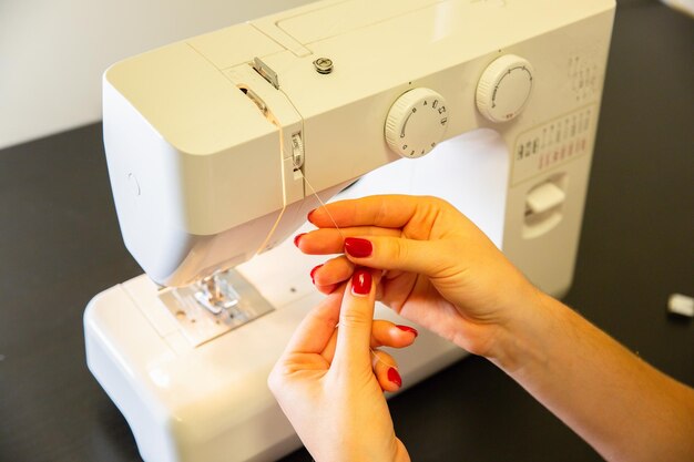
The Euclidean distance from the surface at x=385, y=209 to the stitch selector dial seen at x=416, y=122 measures 5.1 centimetres.
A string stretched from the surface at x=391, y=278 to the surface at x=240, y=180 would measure 13.5 centimetres.
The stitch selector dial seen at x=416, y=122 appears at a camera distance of 78.9 centimetres.
